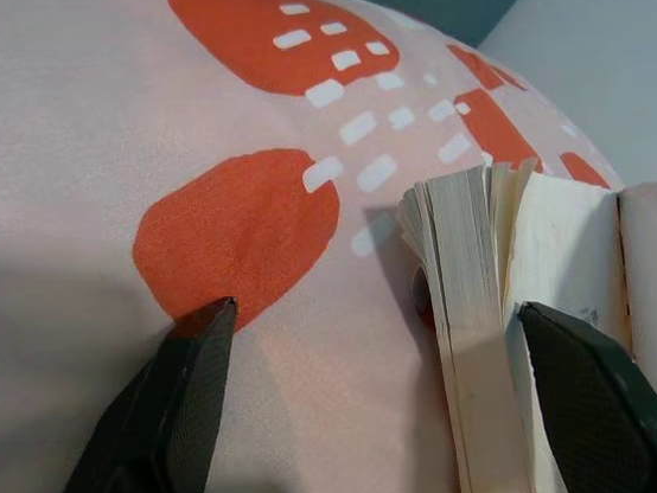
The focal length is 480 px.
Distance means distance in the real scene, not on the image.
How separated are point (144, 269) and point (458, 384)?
0.074m

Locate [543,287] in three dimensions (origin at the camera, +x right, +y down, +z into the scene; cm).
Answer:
(5.7, 1.1, 12.7)

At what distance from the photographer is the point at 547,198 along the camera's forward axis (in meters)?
0.131

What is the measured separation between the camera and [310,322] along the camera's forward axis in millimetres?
116

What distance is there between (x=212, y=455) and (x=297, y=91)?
105mm

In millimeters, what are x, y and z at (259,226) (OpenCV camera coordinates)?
(-17, -5, 116)

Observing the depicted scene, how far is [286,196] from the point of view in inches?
4.87

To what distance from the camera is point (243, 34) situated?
14.6 centimetres

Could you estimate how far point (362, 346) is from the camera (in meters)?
0.119

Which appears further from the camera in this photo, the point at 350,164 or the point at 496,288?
the point at 350,164

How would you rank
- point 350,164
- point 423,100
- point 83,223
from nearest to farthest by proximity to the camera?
point 83,223 < point 350,164 < point 423,100

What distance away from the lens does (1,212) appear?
3.34 inches

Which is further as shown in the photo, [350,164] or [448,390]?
[350,164]

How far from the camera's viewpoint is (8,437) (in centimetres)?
7.6

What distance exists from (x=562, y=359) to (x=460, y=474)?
38 mm

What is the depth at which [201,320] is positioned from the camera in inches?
3.47

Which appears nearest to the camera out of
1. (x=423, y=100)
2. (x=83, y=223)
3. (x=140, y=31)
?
(x=83, y=223)

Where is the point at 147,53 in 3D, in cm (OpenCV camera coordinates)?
(-4.4, -4.7, 11.9)

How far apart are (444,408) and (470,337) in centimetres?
2.0

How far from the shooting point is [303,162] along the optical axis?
5.21 inches

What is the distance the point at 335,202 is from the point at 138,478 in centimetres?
8.6

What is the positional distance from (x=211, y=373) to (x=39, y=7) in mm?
93

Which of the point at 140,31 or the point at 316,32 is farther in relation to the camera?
the point at 316,32
